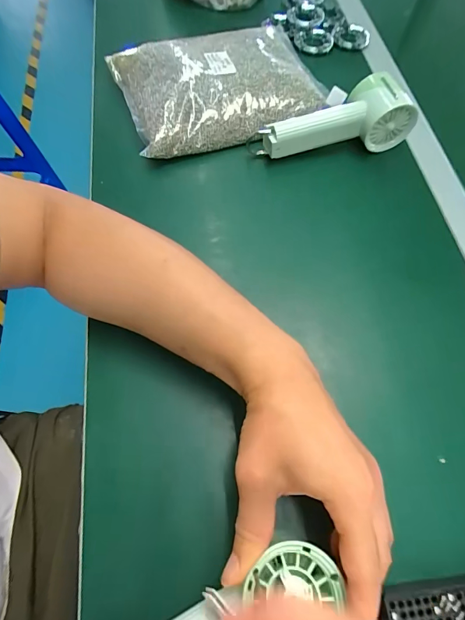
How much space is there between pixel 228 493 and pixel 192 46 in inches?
20.89

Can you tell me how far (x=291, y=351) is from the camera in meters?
0.263

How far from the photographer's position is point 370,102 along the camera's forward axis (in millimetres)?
425

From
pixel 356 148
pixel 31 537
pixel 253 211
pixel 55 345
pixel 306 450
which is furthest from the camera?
pixel 55 345

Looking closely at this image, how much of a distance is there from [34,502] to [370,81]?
0.603 meters

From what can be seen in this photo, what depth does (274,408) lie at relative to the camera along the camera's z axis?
9.14 inches

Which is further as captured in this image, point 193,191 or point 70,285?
point 193,191

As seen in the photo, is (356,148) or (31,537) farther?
(356,148)

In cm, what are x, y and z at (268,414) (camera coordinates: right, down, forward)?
(2.3, 6.6, 23.2)

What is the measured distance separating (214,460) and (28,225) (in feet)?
0.801

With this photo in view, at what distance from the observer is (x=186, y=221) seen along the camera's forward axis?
547mm

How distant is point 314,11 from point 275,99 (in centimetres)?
21.8

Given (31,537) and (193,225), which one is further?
(193,225)

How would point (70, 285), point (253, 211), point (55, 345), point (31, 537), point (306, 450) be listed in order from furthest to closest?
point (55, 345)
point (253, 211)
point (31, 537)
point (70, 285)
point (306, 450)

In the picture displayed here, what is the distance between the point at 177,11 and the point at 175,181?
42.7cm

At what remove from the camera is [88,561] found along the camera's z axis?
301 millimetres

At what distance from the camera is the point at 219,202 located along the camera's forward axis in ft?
1.675

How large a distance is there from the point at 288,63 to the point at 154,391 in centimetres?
45.0

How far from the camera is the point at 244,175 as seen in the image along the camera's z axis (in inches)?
18.62

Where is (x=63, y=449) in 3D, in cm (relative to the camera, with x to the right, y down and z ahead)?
(-19.6, 16.2, 42.5)

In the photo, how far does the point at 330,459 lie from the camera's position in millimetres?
214

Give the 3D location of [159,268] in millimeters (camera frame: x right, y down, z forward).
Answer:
(-55, -31, 279)

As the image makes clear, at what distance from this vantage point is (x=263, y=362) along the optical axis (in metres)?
0.245
